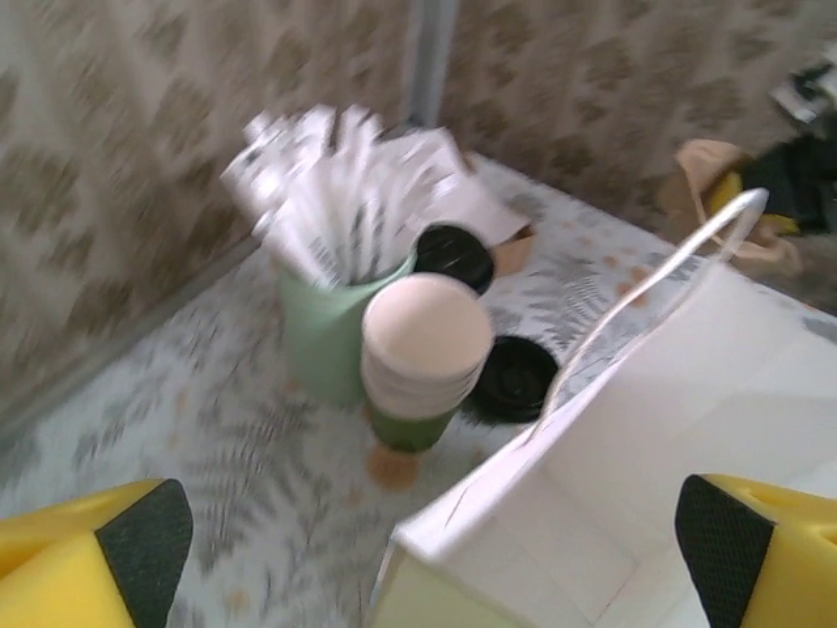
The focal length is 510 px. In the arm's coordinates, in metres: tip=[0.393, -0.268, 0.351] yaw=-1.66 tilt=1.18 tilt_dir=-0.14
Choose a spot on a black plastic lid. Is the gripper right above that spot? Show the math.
Black plastic lid: at (449, 249)
Spot straight below the gripper: (398, 611)
Error right in the image ~ 0.045 m
Error up in the image ~ 0.306 m
Image right, in the arm's axes = (cos(yaw), sin(yaw)) = (cos(-1.66), sin(-1.66)) = (-0.089, -0.996)
Image up, in the arm's axes = (-sin(yaw), cos(yaw)) = (0.996, -0.089)
Move = error right * image right + error up * image up = 0.045 * (-0.089, -0.996) + 0.306 * (0.996, -0.089) = (0.301, -0.072) m
Target = tip + move = (0.393, -0.268) + (0.301, -0.072) = (0.694, -0.340) m
Length of the move = sqrt(0.301**2 + (-0.072)**2) = 0.309 m
Lined up (within 0.02 m)? 0.309 >= 0.02, so no
